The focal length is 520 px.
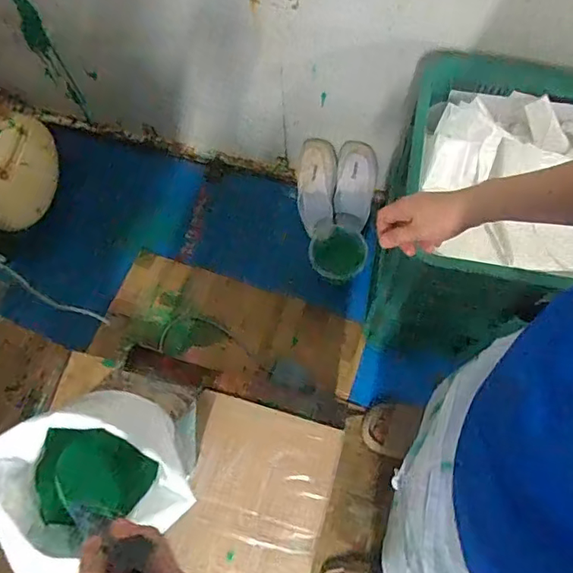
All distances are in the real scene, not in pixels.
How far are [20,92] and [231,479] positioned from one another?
1.137m

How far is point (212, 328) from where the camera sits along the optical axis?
4.150 feet

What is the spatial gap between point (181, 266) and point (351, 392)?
514 millimetres

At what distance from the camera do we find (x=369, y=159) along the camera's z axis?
1.185 m

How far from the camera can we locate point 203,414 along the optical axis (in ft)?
2.300

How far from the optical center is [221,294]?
1.284 m

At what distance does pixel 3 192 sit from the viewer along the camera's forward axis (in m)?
1.139

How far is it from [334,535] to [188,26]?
1.099 m

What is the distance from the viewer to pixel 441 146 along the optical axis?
0.837 metres

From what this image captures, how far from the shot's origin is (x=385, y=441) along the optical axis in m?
1.159

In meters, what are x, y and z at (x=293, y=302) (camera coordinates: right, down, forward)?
(0.019, 0.036, 1.299)

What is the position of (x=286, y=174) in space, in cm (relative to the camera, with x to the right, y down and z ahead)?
(0.1, -30.8, 138.0)

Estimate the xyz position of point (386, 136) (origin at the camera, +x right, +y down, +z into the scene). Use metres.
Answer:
(0.228, -0.343, 1.134)

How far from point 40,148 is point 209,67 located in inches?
17.47

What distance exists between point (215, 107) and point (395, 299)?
0.653 m

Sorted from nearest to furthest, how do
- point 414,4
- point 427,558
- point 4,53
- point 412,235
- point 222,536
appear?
point 427,558 < point 412,235 < point 222,536 < point 414,4 < point 4,53

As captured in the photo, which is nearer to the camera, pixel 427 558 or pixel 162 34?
pixel 427 558

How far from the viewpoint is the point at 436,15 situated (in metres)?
0.807

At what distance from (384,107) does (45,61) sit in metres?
0.802

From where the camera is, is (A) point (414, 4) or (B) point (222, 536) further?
(A) point (414, 4)

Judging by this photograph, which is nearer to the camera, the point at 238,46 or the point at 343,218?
the point at 238,46

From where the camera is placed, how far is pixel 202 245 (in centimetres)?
135.8

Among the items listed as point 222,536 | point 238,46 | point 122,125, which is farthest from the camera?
point 122,125
